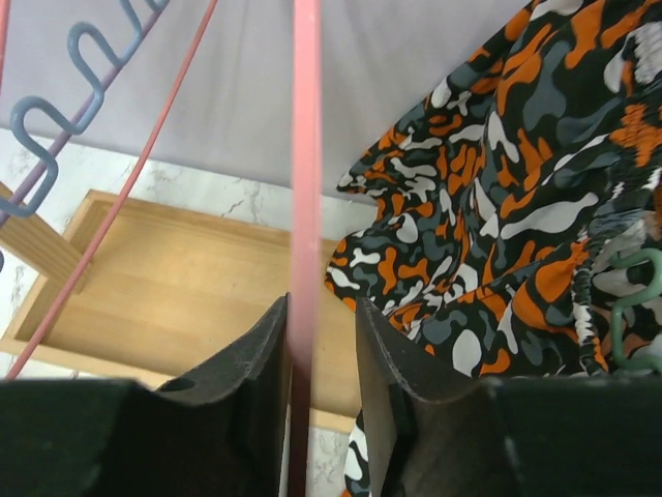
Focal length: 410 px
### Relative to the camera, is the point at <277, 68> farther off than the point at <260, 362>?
Yes

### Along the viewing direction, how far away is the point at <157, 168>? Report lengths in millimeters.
666 mm

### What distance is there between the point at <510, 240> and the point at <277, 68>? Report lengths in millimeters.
351 mm

